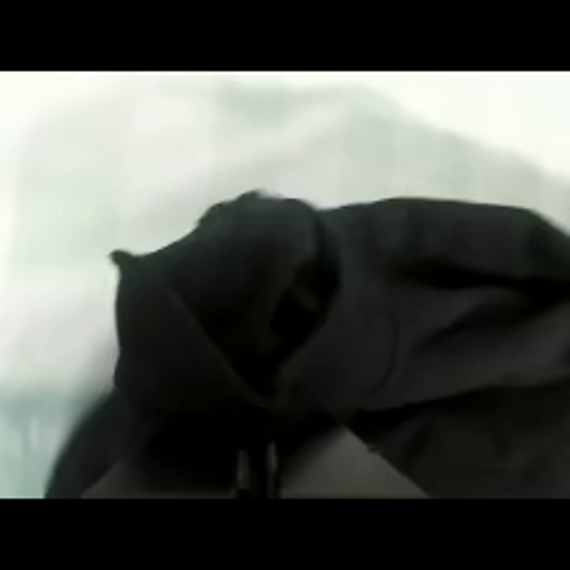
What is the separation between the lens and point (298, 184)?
0.307 metres

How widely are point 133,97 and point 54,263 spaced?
0.251ft

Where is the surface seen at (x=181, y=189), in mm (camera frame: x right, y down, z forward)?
(-37, -46, 267)

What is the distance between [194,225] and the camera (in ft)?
0.893

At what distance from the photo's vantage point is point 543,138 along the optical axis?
0.436 m

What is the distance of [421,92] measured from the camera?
0.357 m

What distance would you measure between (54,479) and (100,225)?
0.102m

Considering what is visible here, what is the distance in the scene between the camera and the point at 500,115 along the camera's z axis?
404mm

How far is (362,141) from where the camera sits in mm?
332

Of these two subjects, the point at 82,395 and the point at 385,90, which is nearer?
the point at 82,395

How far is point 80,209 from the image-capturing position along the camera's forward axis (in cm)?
24.1

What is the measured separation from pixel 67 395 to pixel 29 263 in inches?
2.11

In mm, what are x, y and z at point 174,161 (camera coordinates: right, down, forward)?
(-40, -58, 265)

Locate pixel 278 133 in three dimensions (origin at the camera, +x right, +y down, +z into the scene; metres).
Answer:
(0.006, -0.079, 0.298)

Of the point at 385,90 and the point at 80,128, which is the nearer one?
the point at 80,128

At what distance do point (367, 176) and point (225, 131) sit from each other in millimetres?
94

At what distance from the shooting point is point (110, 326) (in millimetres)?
249

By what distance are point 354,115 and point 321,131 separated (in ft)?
0.085

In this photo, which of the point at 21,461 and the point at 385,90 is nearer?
the point at 21,461

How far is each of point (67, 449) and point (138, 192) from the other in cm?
10.8

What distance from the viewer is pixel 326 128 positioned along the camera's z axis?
1.038 feet
